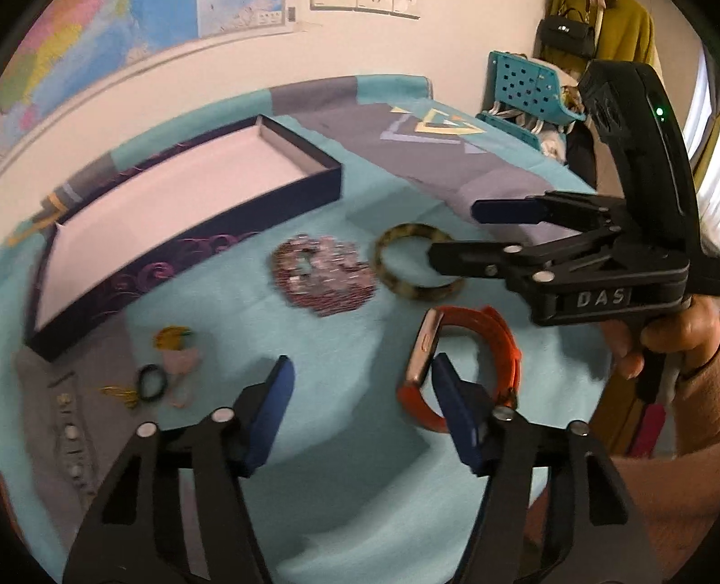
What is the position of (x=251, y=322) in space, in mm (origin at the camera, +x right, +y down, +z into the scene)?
(-61, 17, 149)

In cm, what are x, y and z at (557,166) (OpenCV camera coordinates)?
(29.4, -18.6, 30.8)

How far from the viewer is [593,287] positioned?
0.078 m

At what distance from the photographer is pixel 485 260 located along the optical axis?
0.117 metres

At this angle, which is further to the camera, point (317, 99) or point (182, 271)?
point (317, 99)

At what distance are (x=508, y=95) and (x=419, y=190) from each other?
2.353 ft

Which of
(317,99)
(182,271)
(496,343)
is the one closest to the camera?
(496,343)

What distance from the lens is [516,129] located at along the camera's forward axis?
2.045 ft

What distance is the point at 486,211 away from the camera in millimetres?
179

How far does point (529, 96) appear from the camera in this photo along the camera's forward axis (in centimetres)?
53.0

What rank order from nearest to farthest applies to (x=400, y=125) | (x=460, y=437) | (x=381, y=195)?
1. (x=460, y=437)
2. (x=381, y=195)
3. (x=400, y=125)

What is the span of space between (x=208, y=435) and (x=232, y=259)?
0.448 feet

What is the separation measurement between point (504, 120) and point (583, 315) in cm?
83.8

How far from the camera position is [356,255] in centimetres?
16.8

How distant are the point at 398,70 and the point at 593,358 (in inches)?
23.42

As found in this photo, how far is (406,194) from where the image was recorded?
227 millimetres

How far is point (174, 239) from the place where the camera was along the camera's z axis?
0.145 metres

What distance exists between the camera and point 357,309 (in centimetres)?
15.8

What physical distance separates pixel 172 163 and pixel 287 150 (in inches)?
5.58

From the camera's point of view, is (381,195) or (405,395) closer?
(405,395)

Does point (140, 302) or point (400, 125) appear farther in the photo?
point (400, 125)

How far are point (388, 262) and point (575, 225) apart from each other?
0.131 m

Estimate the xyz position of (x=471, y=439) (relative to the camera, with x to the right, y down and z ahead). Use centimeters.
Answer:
(3.2, 4.2, 6.7)
